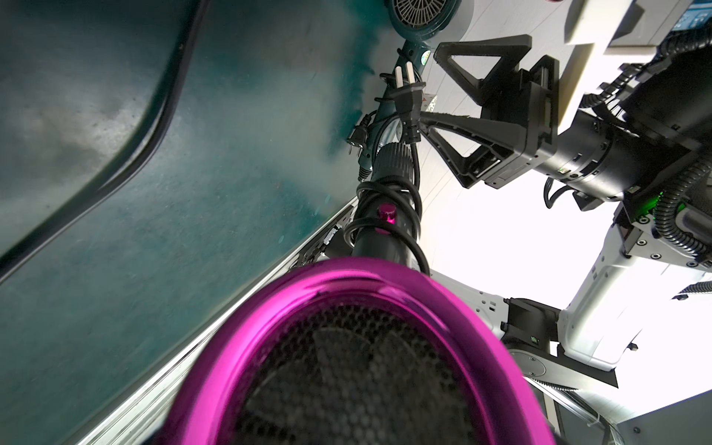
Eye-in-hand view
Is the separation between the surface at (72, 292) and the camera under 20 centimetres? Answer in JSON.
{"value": true}
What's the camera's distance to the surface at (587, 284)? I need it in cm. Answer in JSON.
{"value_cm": 30}
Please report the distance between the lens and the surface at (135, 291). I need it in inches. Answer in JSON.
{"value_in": 6}
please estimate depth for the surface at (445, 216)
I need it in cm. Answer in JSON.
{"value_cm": 71}
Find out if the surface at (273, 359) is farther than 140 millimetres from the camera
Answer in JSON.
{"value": false}
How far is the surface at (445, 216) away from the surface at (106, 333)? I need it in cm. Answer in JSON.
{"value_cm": 69}
